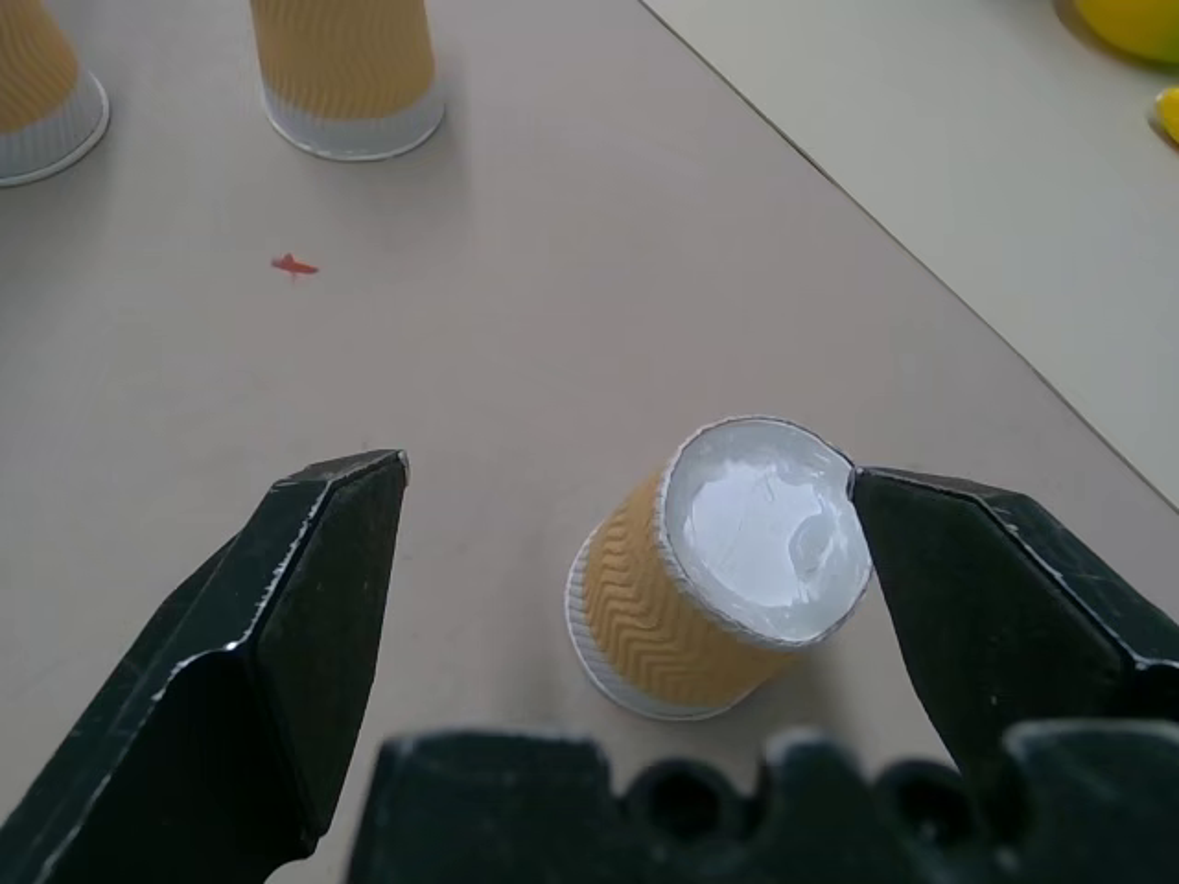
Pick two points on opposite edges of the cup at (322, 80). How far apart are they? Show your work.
Actual span ≈ 6.4 cm
Opposite edges: (262, 80), (435, 80)
Span in the image = 435 − 262 = 173 px
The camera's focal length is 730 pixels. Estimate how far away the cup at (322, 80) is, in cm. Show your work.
Depth = focal length × actual span ÷ span in the image = 730 × 6.4 ÷ 173 = 27.0 cm
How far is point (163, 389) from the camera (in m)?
0.236
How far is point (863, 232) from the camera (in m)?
0.318
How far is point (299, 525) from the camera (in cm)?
6.8
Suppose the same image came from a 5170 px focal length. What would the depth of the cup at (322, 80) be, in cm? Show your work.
Depth = focal length × actual span ÷ span in the image = 5170 × 6.4 ÷ 173 = 191.3 cm
